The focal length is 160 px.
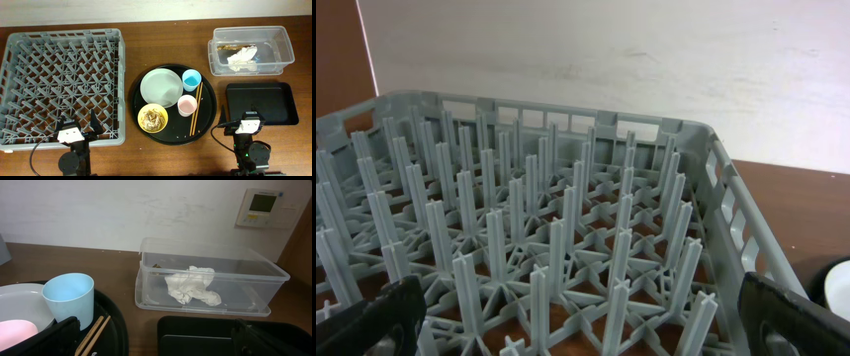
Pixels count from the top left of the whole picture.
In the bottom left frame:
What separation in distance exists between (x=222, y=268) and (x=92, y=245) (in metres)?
0.475

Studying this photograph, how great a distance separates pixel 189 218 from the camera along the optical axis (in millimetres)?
573

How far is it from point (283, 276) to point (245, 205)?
330 mm

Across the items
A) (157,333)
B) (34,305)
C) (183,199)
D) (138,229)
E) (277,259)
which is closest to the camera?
(157,333)

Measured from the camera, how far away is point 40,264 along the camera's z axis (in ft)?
1.555

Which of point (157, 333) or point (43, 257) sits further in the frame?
point (43, 257)

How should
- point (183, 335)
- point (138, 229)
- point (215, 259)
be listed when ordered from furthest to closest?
point (138, 229)
point (215, 259)
point (183, 335)

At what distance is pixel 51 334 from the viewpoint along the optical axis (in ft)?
0.232

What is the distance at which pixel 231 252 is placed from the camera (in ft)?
1.551

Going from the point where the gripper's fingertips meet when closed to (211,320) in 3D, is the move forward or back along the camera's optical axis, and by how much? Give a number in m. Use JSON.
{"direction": "forward", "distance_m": 0.186}

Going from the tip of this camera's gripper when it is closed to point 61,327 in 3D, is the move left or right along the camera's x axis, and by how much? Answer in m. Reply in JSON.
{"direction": "left", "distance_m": 0.046}

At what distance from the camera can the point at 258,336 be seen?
71mm

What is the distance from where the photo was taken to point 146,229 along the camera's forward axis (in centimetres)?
58.8

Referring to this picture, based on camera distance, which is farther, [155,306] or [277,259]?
[277,259]

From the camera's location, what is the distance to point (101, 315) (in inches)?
12.42

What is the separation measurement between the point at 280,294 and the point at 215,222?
1.017 feet

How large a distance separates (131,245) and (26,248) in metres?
0.373

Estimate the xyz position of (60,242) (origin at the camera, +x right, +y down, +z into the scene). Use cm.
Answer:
(-35.8, -9.5, 59.9)

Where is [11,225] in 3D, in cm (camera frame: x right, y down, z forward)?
(-51.0, -15.1, 56.1)

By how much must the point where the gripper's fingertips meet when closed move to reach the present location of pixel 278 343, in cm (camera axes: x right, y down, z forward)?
(5.0, -0.4, -3.2)

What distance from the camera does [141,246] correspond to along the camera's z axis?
404mm

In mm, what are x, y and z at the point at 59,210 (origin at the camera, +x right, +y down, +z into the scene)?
(-330, -198, 543)

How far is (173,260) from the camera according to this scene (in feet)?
1.586

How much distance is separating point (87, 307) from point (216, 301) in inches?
10.87

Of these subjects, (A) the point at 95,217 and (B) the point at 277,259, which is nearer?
(A) the point at 95,217

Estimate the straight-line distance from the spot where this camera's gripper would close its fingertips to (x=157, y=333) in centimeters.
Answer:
18.7

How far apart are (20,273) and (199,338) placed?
0.480 meters
